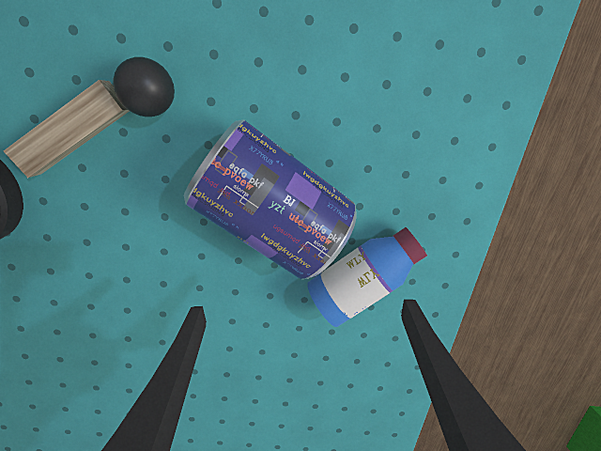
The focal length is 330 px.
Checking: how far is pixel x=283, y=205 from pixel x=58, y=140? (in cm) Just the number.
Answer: 18.3
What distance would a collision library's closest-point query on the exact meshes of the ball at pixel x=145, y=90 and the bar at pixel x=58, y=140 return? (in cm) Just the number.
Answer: 0.6
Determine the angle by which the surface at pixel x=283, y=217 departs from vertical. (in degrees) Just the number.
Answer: 82
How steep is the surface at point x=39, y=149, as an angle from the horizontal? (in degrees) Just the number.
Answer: 0
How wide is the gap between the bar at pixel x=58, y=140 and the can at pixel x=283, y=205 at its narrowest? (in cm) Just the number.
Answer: 7.3
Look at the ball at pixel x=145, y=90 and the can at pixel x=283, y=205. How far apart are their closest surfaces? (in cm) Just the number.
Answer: 4.6
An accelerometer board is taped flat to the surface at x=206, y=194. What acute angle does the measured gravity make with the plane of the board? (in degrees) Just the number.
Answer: 70
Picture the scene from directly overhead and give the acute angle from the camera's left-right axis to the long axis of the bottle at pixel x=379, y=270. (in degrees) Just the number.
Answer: 37
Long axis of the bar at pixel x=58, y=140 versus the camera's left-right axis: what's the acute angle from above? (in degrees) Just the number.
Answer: 32
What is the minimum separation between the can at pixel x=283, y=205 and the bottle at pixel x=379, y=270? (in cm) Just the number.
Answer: 2.0
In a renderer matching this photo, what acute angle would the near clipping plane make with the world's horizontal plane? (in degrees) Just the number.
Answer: 20
